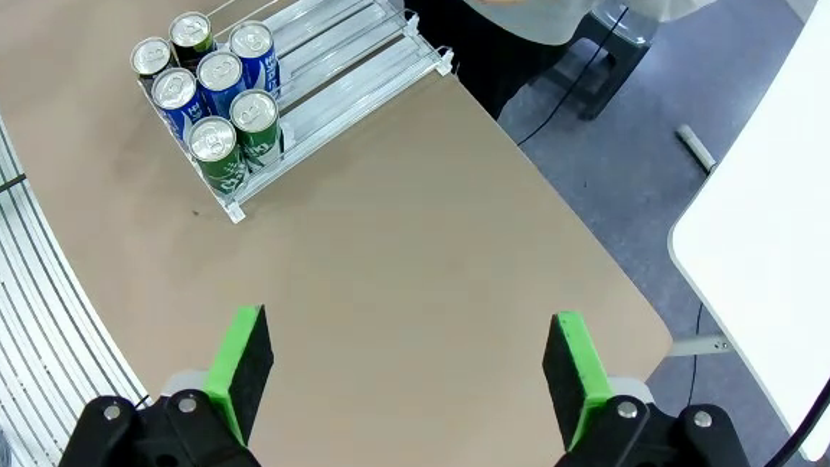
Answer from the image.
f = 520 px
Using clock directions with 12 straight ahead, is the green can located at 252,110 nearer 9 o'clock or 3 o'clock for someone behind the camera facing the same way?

9 o'clock.

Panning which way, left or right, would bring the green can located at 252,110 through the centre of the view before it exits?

Left.

